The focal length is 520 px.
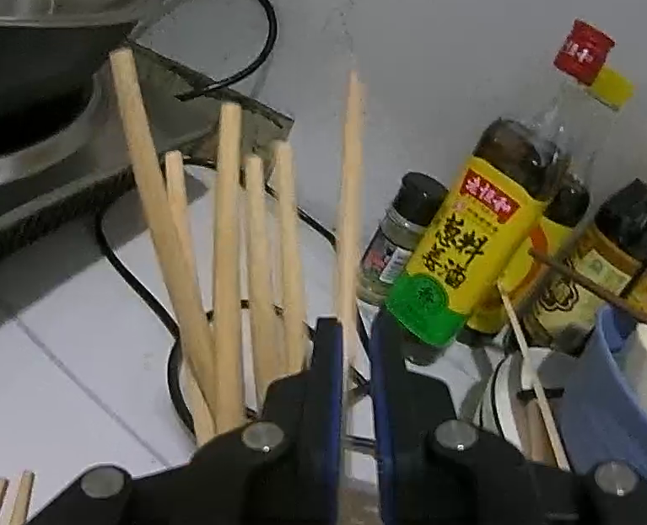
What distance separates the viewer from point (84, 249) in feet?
1.086

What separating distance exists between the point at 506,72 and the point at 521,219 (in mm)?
154

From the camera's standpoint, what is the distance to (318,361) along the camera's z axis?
0.106 meters

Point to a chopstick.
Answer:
(351, 198)

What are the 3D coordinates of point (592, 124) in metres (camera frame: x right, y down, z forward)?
(0.197, -0.097, 0.332)

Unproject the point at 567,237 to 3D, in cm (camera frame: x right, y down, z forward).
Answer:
(18.6, -1.6, 36.5)

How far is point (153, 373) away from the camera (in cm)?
28.1

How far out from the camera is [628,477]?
0.066 m

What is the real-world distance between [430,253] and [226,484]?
28.9 centimetres

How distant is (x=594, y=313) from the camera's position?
0.361m

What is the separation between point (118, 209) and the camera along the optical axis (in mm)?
377

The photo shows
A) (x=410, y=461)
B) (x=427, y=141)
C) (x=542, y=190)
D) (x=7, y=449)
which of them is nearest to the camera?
(x=410, y=461)

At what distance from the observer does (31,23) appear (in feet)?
0.556

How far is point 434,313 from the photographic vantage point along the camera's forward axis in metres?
0.354

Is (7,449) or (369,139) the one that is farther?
(369,139)

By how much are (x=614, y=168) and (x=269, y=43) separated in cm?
31.9

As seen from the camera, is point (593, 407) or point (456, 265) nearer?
point (593, 407)

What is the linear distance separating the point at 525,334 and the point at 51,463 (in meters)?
0.359
